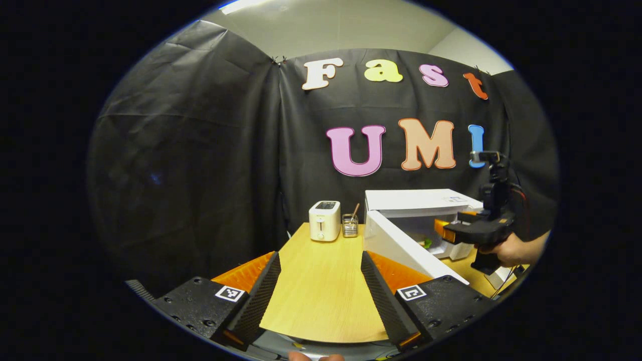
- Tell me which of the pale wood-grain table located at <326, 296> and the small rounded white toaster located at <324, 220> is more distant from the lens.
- the small rounded white toaster
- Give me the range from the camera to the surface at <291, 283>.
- 41.1 centimeters
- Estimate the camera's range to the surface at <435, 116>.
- 62.9 centimeters
